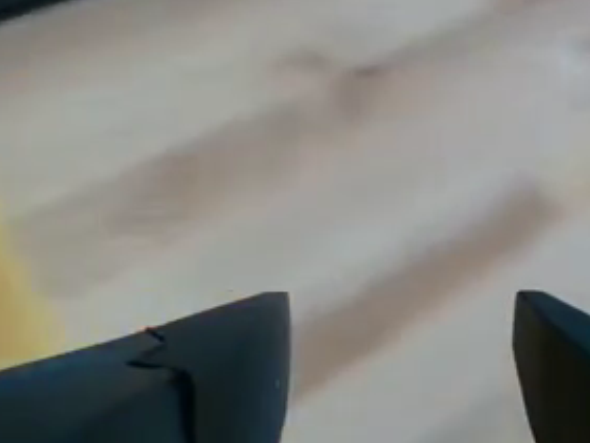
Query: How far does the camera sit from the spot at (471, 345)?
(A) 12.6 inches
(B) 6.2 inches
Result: A
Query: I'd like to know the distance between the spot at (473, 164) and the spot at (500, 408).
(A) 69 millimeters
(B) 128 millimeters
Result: B
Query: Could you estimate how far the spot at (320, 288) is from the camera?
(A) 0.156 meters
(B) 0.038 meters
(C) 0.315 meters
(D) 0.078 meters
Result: C
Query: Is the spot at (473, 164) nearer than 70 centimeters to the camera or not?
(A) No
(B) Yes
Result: B
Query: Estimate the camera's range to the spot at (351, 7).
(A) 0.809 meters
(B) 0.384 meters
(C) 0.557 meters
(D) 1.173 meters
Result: B
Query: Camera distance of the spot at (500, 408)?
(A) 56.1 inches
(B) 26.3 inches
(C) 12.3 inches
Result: C
